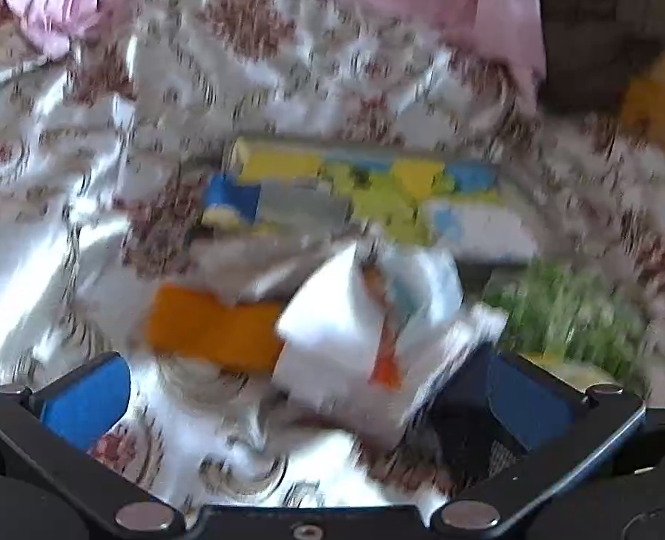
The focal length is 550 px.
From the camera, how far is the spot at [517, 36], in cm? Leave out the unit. 85.8
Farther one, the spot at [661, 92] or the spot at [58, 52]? spot at [661, 92]
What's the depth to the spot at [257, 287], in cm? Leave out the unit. 32.1
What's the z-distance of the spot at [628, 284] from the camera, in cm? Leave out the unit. 44.2
